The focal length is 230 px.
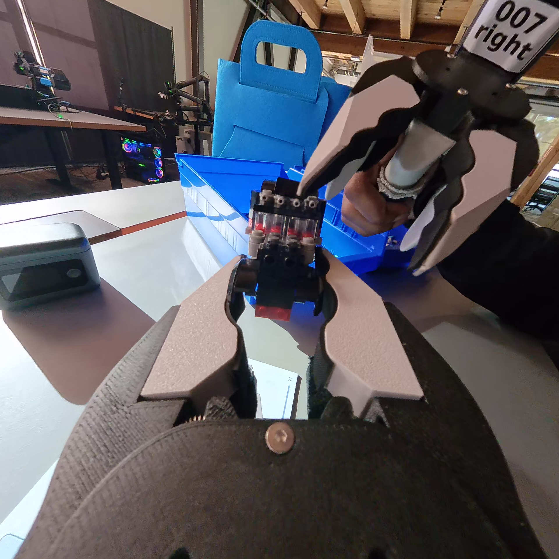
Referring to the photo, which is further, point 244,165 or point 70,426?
point 244,165

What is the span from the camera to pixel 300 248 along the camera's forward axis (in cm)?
10.4

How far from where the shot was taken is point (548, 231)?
25.8cm

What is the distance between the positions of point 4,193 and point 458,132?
337.6 centimetres

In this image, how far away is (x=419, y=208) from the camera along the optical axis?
0.503ft

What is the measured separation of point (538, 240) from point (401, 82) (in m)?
0.253

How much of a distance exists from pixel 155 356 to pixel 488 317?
1.456 feet

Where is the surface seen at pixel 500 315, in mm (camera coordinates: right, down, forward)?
(312, 51, 332)

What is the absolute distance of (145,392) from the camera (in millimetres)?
63

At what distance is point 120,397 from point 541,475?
29.0 centimetres

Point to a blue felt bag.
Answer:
[272,115]

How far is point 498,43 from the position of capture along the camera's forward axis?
13.9 centimetres

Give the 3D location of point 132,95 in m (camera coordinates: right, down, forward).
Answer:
(-2.094, -2.619, 3.330)

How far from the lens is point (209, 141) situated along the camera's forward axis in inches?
163.04

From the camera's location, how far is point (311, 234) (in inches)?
4.43

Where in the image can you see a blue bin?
[230,193]

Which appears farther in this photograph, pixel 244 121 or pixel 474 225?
pixel 244 121

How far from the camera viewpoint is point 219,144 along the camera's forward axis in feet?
1.997

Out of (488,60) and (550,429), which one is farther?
(550,429)
